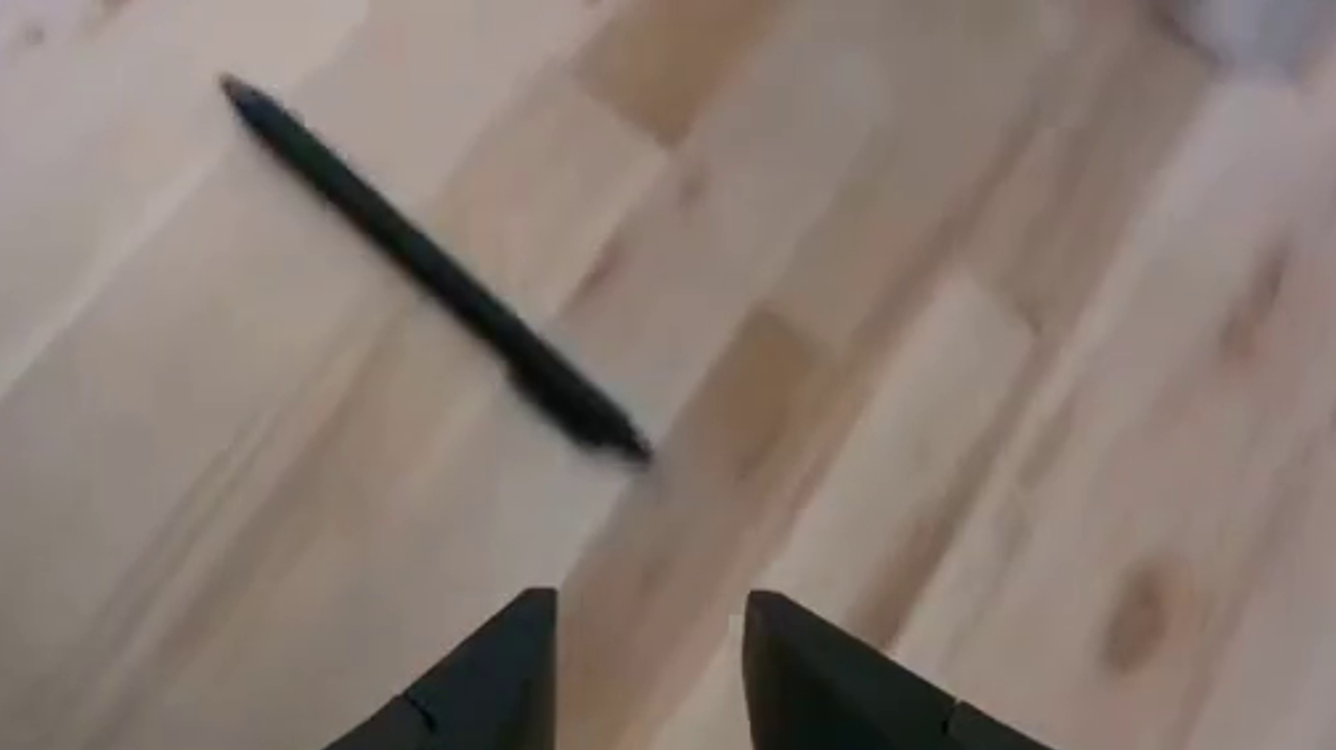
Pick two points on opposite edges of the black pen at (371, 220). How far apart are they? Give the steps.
Real size ≈ 14.4 cm
Edges: (223, 87), (636, 459)
Apparent size = √((636 - 223)² + (459 - 87)²) = 556 px
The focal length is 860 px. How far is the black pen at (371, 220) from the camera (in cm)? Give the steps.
Depth = focal length · real size / apparent size = 860 · 14.4 / 556 = 22.3 cm
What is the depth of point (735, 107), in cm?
25.3
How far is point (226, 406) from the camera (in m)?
0.211
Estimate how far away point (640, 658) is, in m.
0.225
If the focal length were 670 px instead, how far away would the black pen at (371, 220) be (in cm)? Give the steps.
Depth = focal length · real size / apparent size = 670 · 14.4 / 556 = 17.4 cm
